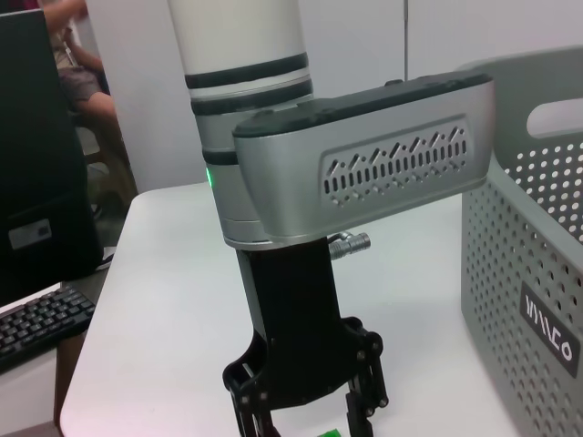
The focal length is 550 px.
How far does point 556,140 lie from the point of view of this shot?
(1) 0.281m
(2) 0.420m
2
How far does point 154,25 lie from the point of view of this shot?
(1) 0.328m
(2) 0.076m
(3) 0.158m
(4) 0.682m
4
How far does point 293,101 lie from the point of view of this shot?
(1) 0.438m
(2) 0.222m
2
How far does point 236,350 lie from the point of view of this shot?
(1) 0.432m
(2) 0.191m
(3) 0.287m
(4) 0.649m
1
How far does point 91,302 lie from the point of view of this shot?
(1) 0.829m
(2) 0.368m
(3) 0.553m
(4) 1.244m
1
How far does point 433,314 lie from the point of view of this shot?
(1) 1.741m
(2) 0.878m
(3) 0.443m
3
